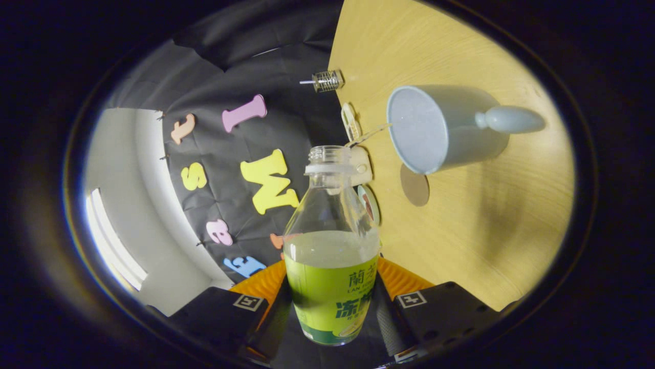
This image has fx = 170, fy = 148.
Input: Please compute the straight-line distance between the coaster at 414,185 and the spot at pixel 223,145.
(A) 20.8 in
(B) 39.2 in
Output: (B)
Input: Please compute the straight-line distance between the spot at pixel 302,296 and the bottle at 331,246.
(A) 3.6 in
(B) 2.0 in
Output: (B)
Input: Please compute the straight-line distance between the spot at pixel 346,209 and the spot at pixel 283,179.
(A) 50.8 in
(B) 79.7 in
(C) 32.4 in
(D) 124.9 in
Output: (C)
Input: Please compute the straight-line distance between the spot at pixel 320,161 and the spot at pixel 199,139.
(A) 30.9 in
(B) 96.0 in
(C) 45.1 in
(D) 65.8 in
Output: (C)
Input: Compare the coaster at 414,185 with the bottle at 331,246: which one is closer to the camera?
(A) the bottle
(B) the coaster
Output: (A)
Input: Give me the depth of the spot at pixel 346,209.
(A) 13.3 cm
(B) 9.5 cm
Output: (B)
